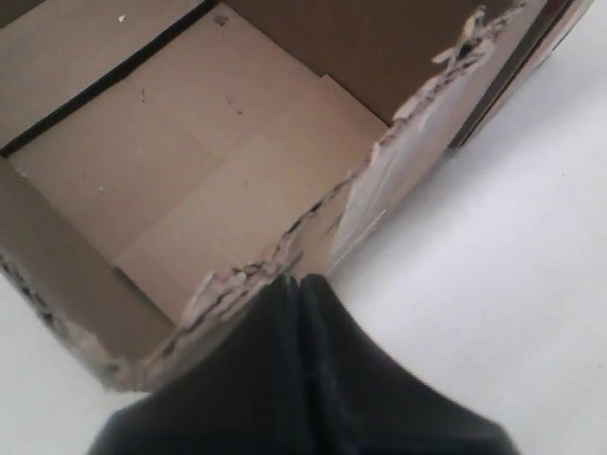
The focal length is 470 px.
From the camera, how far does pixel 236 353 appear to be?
0.078 meters

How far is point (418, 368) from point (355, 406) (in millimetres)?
219

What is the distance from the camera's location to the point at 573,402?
261mm

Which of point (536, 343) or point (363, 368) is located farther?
point (536, 343)

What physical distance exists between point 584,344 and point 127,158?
0.952 feet

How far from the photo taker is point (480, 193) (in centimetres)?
29.9

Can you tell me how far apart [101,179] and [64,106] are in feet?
0.188

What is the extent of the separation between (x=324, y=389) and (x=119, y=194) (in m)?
0.238

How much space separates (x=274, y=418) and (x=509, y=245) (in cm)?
26.7

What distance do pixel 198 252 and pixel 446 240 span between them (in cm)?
15.0

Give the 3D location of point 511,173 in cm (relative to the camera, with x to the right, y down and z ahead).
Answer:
(13.6, -2.1, 30.4)

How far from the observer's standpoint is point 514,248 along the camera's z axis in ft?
0.946

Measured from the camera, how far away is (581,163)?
30.7cm

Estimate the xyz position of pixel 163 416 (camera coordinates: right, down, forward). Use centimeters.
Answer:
(-1.6, 2.5, 5.5)

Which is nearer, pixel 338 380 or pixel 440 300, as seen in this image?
pixel 338 380

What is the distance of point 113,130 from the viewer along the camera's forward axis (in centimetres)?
29.1

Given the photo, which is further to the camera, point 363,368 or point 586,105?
point 586,105

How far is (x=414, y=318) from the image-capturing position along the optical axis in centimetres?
27.2

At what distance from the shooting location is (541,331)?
27.5 centimetres

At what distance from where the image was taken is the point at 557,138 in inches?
12.34

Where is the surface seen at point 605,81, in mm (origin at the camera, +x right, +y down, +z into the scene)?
(213, -87, 330)
